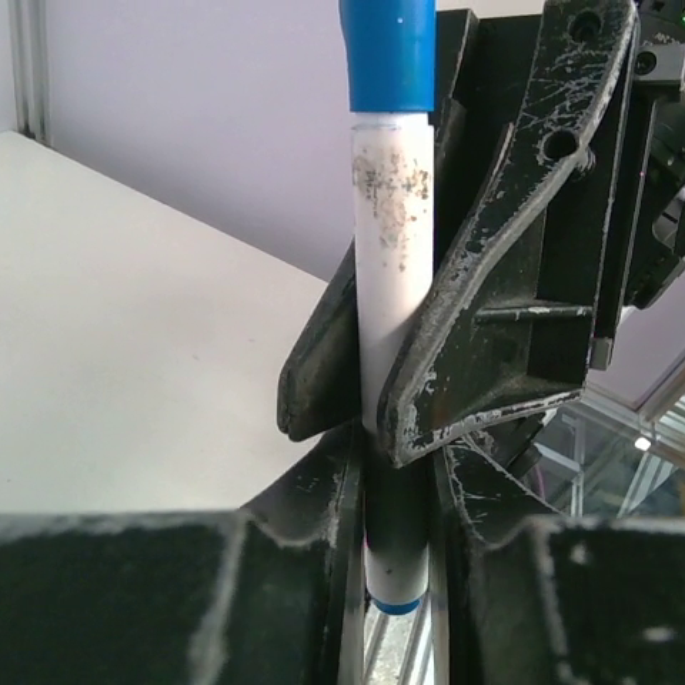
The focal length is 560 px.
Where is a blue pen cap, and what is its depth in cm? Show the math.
Pixel: (388, 34)
Opposite edges: (347, 56), (434, 56)
Apparent size = 434 − 347 = 87 px
Actual size ≈ 1.4 cm
Distance from the camera = focal length × actual size ÷ apparent size = 560 × 1.4 ÷ 87 = 9.0 cm
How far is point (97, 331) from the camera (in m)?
0.58
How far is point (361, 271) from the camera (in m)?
0.10
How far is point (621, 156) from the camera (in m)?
0.16
